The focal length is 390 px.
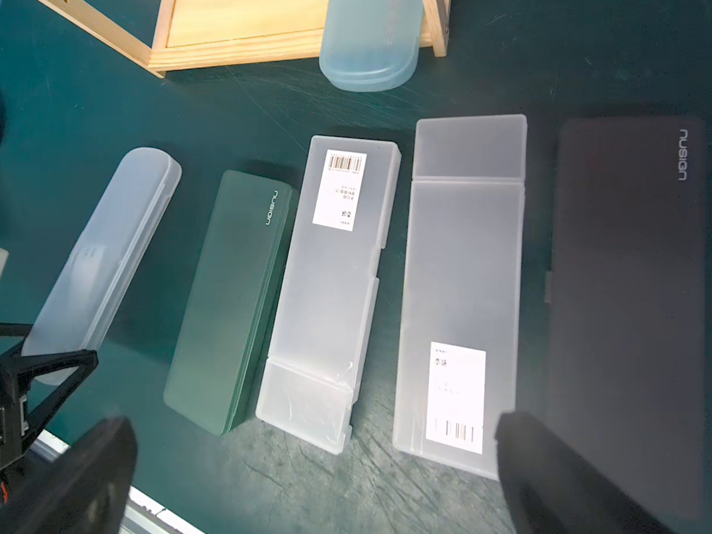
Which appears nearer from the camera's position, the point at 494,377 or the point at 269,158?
the point at 494,377

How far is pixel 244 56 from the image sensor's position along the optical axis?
13.36 inches

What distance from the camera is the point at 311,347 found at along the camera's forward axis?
298 millimetres

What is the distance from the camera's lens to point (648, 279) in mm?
244

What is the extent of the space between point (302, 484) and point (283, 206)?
0.665 ft

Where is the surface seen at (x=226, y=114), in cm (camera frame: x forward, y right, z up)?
(36.3, -12.9, 14.2)

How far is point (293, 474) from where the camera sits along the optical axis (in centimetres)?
31.7

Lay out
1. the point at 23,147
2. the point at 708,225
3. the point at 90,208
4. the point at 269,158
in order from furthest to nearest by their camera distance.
the point at 23,147 > the point at 90,208 > the point at 269,158 > the point at 708,225

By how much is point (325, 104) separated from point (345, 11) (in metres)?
0.070

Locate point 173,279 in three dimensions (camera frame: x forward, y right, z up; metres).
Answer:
(0.367, -0.181, -0.011)

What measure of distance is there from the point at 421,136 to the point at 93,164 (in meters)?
0.380

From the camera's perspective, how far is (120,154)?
0.403 metres

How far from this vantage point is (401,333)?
0.280 m

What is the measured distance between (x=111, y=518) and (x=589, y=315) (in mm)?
252

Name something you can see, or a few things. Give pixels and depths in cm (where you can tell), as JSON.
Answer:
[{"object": "desk", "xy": [534, 44], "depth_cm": 28.8}, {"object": "black case", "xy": [628, 315], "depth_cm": 24.6}, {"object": "clear case", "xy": [106, 248]}, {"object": "light blue case", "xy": [371, 13], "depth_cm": 28.3}]

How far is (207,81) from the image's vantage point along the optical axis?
37.3 centimetres

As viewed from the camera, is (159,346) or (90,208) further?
(90,208)

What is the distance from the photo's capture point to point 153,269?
0.376m
